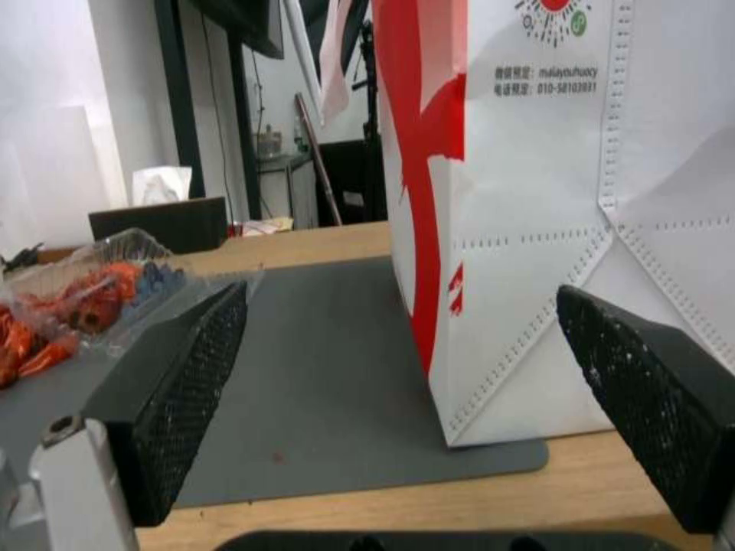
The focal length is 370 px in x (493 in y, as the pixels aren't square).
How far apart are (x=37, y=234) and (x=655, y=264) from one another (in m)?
1.104

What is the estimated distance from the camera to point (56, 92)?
0.772m

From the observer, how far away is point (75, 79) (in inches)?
30.20

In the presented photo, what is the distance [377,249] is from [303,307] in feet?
0.718

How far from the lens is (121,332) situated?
0.418 metres

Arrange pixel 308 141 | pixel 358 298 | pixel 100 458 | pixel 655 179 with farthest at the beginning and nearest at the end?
pixel 308 141
pixel 358 298
pixel 655 179
pixel 100 458

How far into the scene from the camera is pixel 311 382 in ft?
1.075

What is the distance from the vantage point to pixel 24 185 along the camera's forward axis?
31.91 inches

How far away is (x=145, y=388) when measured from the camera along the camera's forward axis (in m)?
0.079

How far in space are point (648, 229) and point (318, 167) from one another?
8.560ft

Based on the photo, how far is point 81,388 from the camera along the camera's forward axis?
0.350 m

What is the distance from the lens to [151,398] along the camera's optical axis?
7.7 centimetres

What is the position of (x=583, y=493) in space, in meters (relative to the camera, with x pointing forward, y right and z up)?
(0.203, 0.118, -0.090)

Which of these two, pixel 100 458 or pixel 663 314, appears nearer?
pixel 100 458

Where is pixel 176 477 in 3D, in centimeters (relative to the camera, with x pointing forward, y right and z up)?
(8.4, -4.4, -3.4)

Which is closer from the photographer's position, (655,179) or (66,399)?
(655,179)

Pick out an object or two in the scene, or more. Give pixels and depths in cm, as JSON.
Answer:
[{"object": "bag", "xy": [536, 230], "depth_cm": 20.7}]

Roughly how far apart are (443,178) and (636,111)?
0.106m
